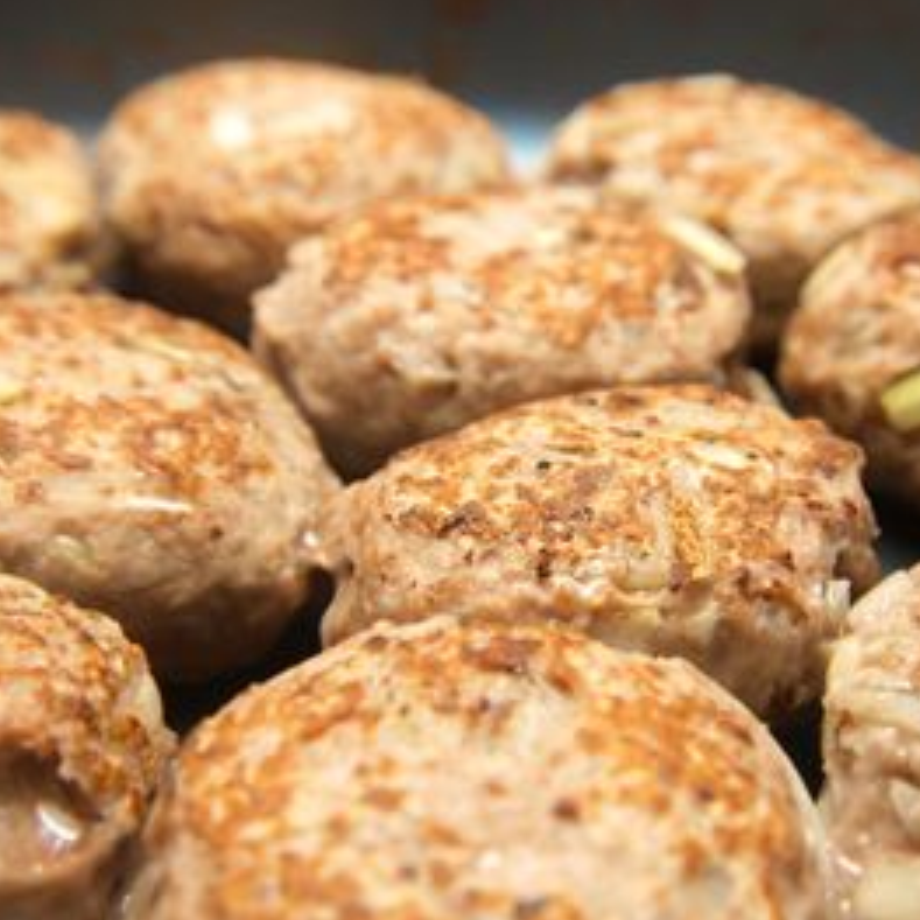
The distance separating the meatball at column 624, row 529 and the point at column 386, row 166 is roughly 78 millimeters.
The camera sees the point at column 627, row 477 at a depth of 209 millimeters.
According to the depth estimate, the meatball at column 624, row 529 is 205 millimeters from the camera.
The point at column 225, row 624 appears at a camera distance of 218 millimeters.
